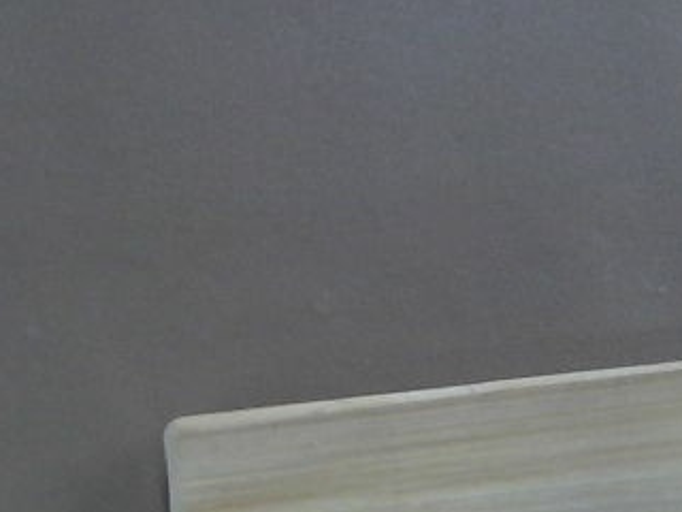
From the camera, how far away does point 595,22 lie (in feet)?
0.779

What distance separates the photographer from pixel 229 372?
221 mm

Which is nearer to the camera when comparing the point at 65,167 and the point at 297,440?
the point at 297,440

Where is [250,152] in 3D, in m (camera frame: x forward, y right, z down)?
(0.231, -0.021, -0.024)

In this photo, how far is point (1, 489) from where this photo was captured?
0.216 meters

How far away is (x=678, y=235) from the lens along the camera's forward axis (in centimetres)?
22.8

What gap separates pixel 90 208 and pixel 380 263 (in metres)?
0.069

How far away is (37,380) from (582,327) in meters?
0.124

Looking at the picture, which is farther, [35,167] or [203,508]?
[35,167]

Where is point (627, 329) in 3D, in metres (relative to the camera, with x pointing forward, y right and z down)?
(0.223, 0.064, 0.017)

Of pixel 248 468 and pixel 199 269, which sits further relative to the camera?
pixel 199 269

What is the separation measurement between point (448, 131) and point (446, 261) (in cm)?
3.1

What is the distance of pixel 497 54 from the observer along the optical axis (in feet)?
0.774

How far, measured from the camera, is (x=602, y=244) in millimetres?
227

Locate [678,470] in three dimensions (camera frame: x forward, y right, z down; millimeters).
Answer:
(201, 68, 43)

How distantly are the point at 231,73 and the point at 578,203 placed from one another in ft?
0.285

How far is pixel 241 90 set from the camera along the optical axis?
9.22 inches

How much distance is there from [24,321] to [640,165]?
0.480 ft

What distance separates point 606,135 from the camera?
23.2 cm

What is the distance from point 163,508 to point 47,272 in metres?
0.060

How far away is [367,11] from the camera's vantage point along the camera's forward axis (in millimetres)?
238
